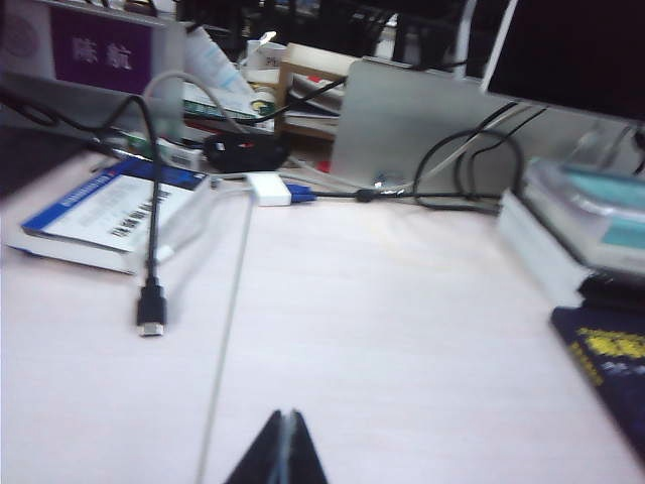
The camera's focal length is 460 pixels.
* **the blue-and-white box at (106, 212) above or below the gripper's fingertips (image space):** Above
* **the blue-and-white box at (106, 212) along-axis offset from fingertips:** 12.2 in
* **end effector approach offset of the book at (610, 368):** 8.1 in
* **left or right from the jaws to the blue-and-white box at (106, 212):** Left
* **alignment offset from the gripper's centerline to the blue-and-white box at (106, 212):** Left by 7.8 in; down by 3.8 in
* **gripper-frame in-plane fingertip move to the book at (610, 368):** Right by 8.9 in; down by 7.2 in
